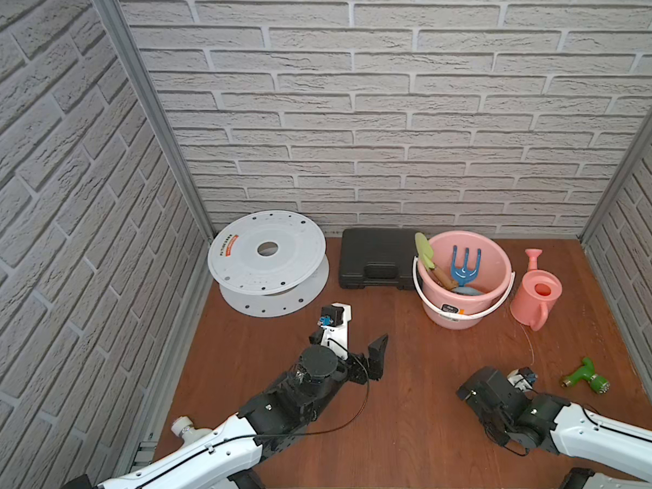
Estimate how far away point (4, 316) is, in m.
0.573
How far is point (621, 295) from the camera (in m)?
1.095
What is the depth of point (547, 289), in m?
0.962
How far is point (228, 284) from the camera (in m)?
0.983
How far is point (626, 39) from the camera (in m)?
0.830
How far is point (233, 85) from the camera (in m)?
0.904
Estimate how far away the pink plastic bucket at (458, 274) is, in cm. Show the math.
Physical size: about 24.7 cm
Edge pixels: (423, 310), (494, 239)
Size in pixels = sqrt((494 - 423)^2 + (310 - 239)^2) = 100 px
Focal length: about 390 px
Depth = focal length * physical size / size in pixels = 390 * 24.7 / 100 = 96.3 cm
